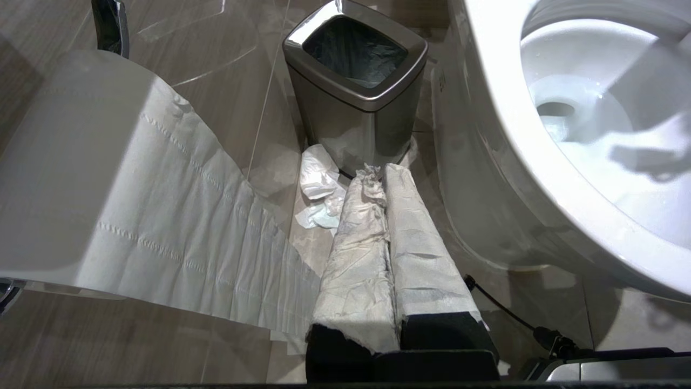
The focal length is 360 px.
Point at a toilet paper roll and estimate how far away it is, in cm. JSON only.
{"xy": [137, 220], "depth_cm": 14.8}
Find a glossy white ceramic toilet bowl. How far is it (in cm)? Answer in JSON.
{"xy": [562, 88], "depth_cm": 58.2}
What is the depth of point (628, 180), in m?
0.501
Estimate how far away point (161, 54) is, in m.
0.298
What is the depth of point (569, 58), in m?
0.553
